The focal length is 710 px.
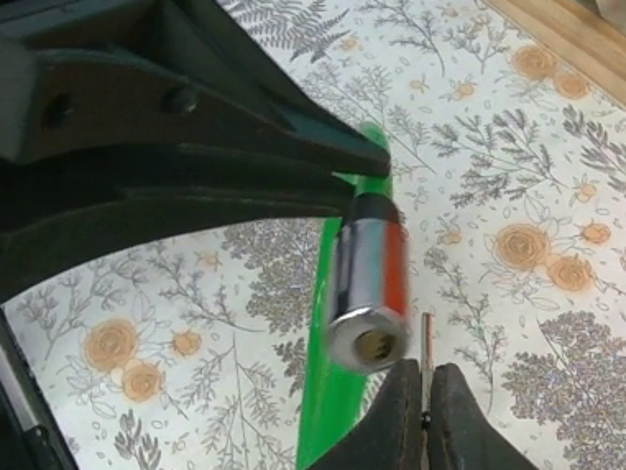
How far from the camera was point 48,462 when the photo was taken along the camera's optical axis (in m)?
0.491

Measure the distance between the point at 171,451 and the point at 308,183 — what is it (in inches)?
12.65

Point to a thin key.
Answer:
(426,342)

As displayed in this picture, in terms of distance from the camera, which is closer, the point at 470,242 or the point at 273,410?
the point at 273,410

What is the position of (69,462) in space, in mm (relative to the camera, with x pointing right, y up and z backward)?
(-160, -152, -493)

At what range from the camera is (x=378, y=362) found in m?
0.170

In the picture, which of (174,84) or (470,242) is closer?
(174,84)

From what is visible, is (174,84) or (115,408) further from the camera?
(115,408)

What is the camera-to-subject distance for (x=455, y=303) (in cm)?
48.9

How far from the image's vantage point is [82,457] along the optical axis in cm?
48.8

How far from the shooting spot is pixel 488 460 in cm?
8.8

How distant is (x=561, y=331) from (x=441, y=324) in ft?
0.270

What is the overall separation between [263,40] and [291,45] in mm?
27

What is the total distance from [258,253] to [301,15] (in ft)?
0.822

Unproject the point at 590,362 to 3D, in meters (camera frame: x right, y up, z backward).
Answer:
(0.184, -0.084, -0.445)

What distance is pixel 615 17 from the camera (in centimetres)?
53.1

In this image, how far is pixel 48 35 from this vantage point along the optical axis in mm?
146

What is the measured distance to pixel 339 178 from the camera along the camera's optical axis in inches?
8.65
